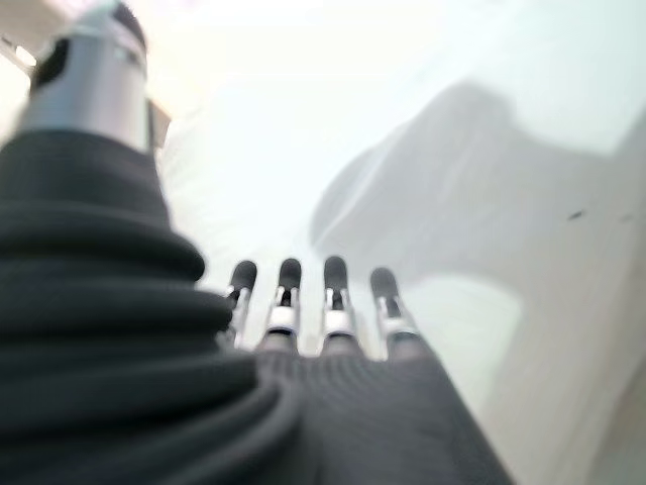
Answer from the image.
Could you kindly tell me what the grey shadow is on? The pale, whitish surface
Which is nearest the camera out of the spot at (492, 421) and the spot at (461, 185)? spot at (492, 421)
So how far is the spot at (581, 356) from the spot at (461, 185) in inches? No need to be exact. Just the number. 6
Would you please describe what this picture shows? A black and silver robotic hand with its fingers extended is seen up close against a bright, whitish surface with a grey shadow on it.
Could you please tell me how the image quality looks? The image is rather blurry, and the upper part is very bright and washed out.
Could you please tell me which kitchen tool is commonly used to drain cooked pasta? A colander
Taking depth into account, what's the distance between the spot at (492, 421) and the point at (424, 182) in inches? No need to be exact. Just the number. 7
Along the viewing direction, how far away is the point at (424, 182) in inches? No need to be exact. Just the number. 10
